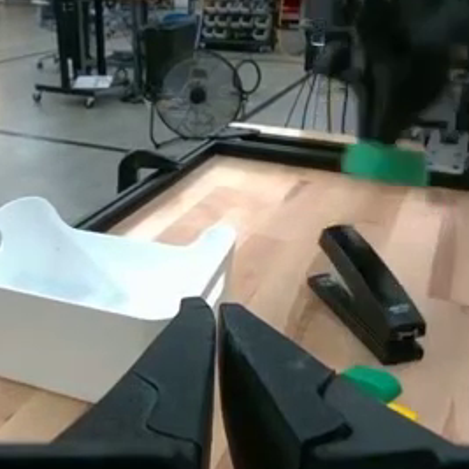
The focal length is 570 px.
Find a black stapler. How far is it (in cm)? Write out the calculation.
Location: (359, 290)
Edges: (319, 244), (421, 355)
Apparent size = √((421 - 319)² + (355 - 244)²) = 151 px
Actual size ≈ 12.4 cm
Depth = focal length × actual size / apparent size = 570 × 12.4 / 151 = 46.8 cm
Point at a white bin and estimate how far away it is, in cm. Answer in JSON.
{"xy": [55, 317], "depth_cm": 34.3}
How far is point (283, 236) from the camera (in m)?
0.592
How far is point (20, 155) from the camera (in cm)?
341.4
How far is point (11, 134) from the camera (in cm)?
374.9
